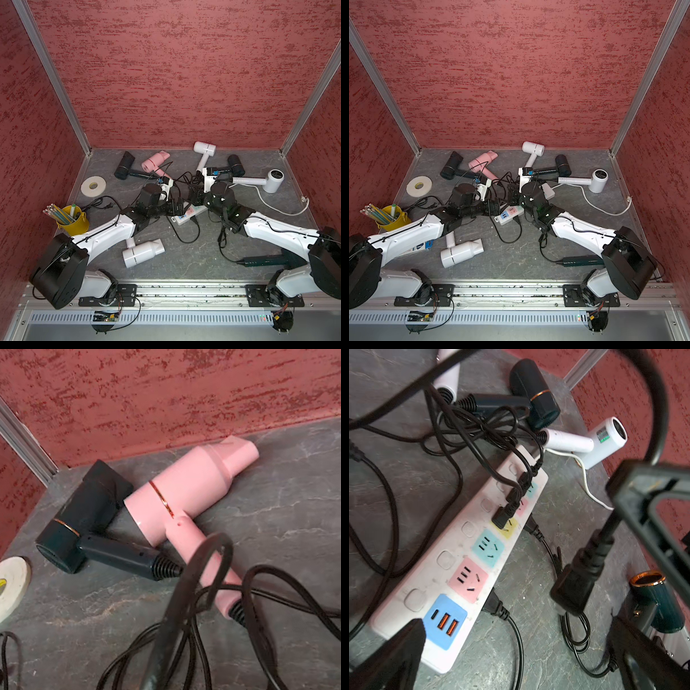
**Of point (167, 372) and point (6, 495), which one is farther from the camera?
Options: point (6, 495) | point (167, 372)**
point (6, 495)

**Which object lies further away from the lens, point (160, 468) or point (146, 596)?
Options: point (146, 596) | point (160, 468)**
point (160, 468)

**How far is point (146, 596) located from point (6, 495)?
Options: 8.1 inches | 86.0 inches | 17.8 inches | 39.2 inches**
17.8 inches

